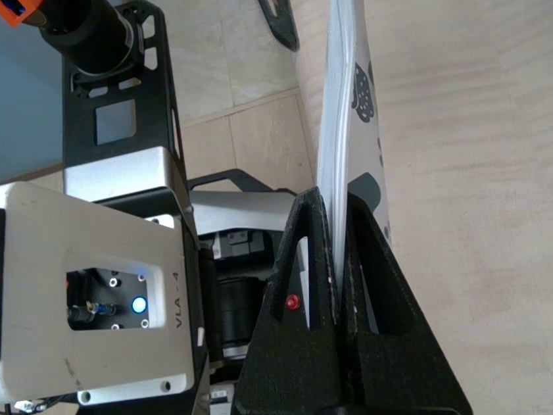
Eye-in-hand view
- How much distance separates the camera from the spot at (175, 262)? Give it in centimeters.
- 47.7 centimeters
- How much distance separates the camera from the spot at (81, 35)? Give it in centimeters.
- 49.4 centimeters
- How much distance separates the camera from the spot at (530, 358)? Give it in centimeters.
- 22.4 centimeters
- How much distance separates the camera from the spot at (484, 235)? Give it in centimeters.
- 24.6 centimeters
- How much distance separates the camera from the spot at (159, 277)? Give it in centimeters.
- 44.5 centimeters
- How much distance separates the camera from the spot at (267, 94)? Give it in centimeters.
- 122.4 centimeters
